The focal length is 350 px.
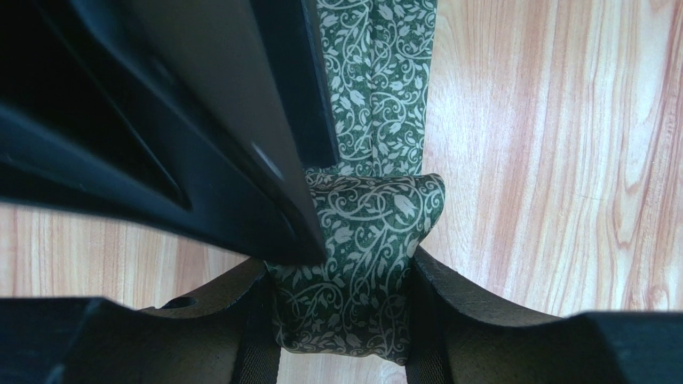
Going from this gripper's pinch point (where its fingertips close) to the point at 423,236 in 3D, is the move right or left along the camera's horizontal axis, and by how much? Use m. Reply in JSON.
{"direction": "right", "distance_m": 0.026}

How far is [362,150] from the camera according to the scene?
150 millimetres

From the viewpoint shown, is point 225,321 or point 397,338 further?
point 397,338

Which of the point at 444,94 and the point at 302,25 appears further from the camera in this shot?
the point at 444,94

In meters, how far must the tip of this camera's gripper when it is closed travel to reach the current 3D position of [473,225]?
0.06

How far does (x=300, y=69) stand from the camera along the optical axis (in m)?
0.08

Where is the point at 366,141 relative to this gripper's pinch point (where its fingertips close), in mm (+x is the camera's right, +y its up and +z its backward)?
(9, 42, 0)

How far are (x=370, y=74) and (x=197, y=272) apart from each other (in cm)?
11.9

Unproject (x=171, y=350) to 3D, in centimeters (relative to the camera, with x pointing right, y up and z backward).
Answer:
(-2.5, -2.3, -5.0)

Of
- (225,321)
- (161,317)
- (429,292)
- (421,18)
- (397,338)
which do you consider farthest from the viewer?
(421,18)

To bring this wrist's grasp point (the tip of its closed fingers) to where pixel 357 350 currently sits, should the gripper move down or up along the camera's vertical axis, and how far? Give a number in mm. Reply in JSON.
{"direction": "down", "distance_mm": 30}

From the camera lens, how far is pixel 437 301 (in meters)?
0.08

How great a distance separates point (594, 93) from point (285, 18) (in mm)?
140

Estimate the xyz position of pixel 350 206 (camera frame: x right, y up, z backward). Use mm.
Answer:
(1, -3, -104)

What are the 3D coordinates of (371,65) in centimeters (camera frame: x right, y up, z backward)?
(1.1, 5.5, -14.6)

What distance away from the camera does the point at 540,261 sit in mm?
152

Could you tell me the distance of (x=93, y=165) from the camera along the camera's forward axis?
49 millimetres

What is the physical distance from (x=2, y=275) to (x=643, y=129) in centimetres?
30.1

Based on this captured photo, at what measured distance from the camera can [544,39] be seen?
14.7cm

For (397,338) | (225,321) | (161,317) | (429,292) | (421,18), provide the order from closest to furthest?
(161,317) → (225,321) → (429,292) → (397,338) → (421,18)

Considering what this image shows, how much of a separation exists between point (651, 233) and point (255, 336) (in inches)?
6.66

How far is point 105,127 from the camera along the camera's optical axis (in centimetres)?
4.8

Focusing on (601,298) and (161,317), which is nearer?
(161,317)

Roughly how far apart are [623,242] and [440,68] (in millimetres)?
111

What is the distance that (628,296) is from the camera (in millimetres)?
151

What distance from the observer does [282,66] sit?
0.08m
